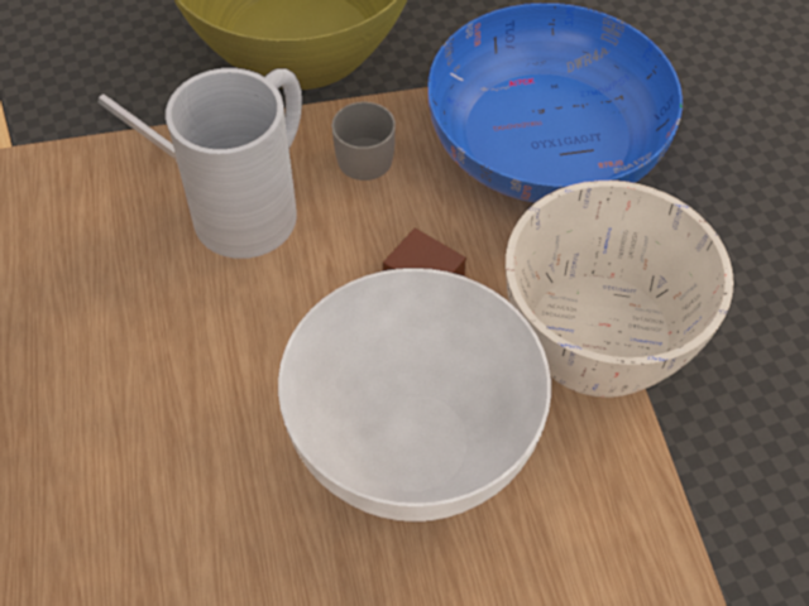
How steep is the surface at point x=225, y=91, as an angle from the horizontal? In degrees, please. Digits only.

90

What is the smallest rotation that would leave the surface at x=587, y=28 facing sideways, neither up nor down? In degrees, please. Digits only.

14

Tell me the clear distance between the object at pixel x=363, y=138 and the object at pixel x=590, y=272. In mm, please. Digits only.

122

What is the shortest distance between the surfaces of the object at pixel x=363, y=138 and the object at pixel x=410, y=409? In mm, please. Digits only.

131

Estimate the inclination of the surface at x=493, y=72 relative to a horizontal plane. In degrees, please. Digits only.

34

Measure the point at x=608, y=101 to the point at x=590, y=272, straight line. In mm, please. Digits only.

150

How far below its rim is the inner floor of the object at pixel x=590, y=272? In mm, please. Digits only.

66

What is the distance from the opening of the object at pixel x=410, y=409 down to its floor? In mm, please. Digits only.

72

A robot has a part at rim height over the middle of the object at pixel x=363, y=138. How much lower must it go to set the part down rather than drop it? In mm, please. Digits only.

32

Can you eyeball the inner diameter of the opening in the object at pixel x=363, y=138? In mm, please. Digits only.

39

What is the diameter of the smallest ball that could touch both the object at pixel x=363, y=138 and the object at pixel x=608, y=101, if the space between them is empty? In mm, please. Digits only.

24

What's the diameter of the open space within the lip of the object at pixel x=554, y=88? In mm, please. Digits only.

164

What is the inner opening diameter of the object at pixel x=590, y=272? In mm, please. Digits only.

117

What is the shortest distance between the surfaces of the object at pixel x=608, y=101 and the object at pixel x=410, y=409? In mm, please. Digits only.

103

